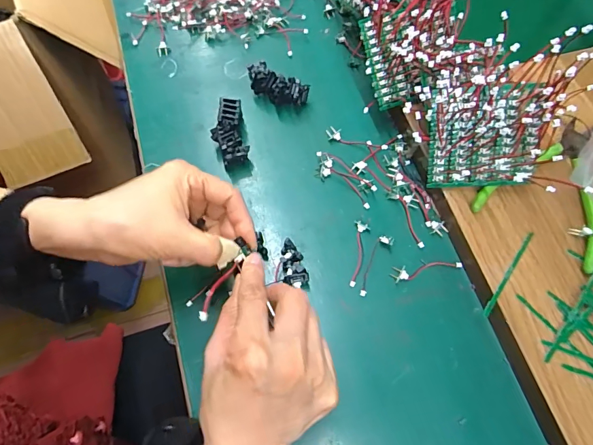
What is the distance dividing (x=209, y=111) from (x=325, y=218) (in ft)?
0.560

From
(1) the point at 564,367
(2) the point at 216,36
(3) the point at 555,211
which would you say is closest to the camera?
(1) the point at 564,367

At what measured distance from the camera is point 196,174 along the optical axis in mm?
268

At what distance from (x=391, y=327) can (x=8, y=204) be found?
29.6 cm

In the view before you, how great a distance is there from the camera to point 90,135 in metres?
0.587

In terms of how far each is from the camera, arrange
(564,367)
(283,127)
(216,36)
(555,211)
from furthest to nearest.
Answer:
1. (216,36)
2. (283,127)
3. (555,211)
4. (564,367)

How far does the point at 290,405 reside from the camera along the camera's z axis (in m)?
0.228

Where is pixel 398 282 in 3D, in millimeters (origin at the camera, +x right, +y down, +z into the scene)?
(89, 52, 339)

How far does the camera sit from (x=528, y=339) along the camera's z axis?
0.297m

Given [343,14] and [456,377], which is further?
[343,14]

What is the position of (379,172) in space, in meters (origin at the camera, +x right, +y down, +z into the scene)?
(0.080, -0.049, 0.379)

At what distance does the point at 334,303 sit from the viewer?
33.3 cm

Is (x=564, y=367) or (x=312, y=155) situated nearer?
(x=564, y=367)

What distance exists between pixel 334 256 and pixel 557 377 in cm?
18.9

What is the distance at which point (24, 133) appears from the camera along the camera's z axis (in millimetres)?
477

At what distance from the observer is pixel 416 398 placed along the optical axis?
0.303 metres

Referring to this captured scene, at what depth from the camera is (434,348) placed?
0.319 metres

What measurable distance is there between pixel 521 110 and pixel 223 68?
0.301 m

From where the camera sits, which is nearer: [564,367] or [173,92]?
[564,367]

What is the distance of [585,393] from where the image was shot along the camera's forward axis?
28.1cm

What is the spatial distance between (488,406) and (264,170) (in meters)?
0.279

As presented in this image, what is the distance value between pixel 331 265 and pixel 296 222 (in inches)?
2.02

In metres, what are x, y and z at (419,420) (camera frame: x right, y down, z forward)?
(0.094, 0.152, 0.297)
